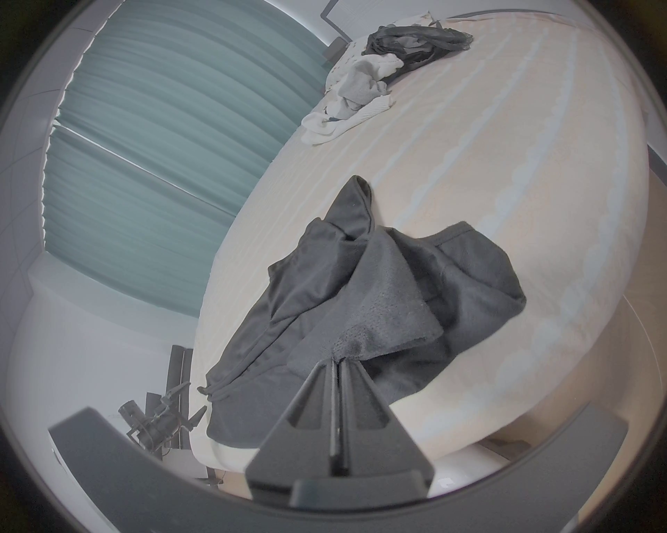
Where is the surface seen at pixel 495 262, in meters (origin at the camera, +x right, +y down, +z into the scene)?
(0.103, -0.003, 0.090)

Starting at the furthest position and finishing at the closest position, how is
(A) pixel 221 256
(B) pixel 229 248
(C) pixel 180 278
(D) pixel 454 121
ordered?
(C) pixel 180 278, (A) pixel 221 256, (B) pixel 229 248, (D) pixel 454 121

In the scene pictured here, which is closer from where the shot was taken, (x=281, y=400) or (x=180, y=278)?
(x=281, y=400)

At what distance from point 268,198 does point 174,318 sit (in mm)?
2342

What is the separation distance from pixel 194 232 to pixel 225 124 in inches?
40.09

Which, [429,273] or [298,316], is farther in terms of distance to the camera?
[298,316]

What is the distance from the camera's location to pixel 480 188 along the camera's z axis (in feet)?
0.39

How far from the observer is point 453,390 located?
0.303 feet

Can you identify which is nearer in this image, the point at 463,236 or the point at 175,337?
the point at 463,236

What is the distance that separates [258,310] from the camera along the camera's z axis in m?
0.30

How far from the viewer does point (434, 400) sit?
0.10 meters

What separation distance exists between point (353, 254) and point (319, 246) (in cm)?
8.7

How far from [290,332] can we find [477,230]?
0.755 ft

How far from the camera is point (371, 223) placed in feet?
0.57

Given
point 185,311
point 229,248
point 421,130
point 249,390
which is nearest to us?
point 421,130

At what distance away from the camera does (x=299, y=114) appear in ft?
3.99

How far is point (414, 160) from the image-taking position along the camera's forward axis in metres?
0.18

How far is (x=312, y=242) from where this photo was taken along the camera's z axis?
0.802 feet

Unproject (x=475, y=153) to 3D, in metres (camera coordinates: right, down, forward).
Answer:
(0.137, -0.109, 0.128)

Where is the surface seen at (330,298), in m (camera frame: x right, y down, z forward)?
(-0.003, 0.034, 0.192)

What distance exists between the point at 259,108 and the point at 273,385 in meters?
1.73

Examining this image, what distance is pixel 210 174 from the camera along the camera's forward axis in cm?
123.3
